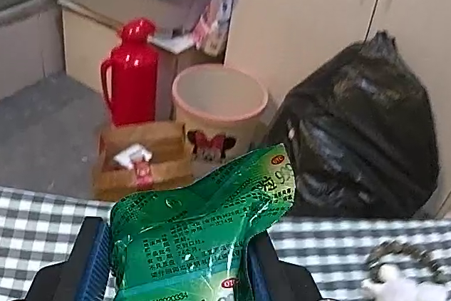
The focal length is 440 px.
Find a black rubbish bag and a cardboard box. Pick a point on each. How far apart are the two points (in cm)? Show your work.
Black rubbish bag: at (355, 129), depth ≈ 84.3 cm
Cardboard box: at (165, 139), depth ≈ 90.6 cm
Difference in the image plane ≈ 38.9 cm
Depth difference = 90.6 - 84.3 = 6.3 cm
Distance = √(difference in the image plane² + depth difference²) = √(38.9² + 6.3²) = 39.4 cm
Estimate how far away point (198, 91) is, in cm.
114.8
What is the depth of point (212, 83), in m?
1.162
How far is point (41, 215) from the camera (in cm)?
37.8
